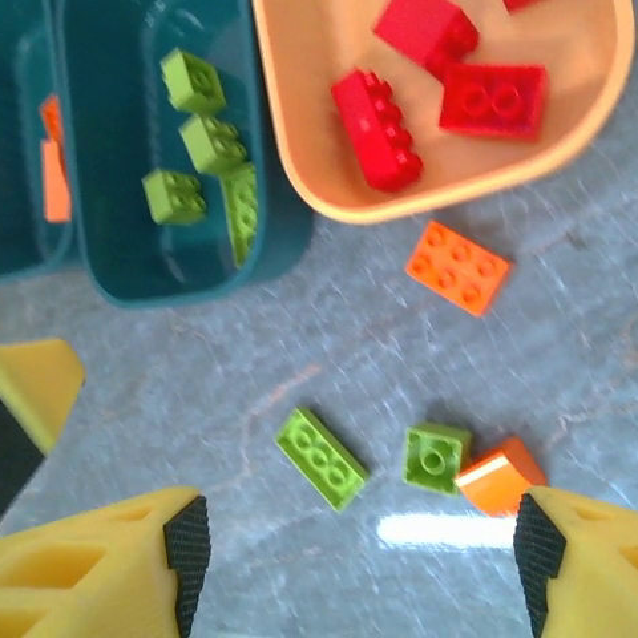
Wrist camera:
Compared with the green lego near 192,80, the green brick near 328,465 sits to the right in the photo.
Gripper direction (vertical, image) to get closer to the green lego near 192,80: up.
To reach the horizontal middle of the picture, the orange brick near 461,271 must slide left.
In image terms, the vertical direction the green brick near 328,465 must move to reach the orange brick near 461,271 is up.
